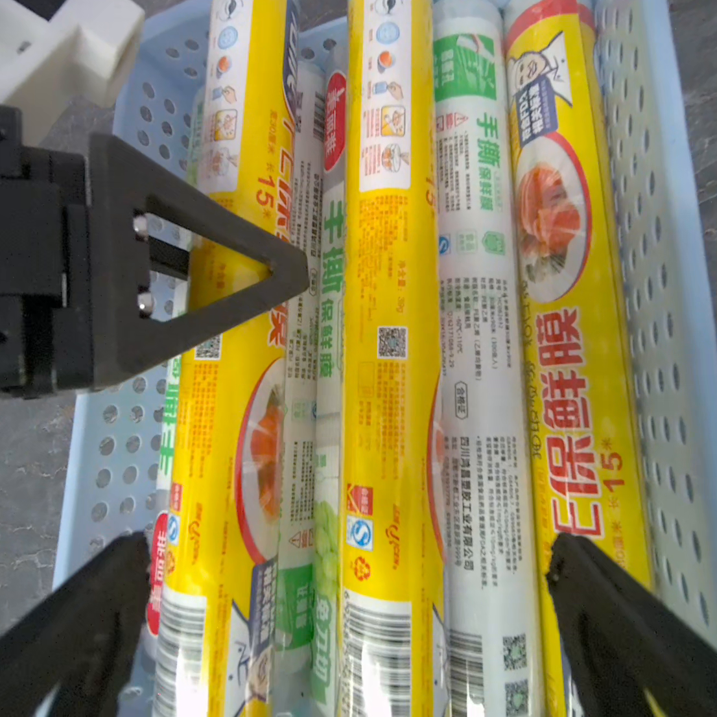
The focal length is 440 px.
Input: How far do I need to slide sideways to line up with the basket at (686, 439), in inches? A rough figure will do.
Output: Right by 4 in
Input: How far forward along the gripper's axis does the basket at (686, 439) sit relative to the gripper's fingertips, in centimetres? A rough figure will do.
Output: Approx. 4 cm
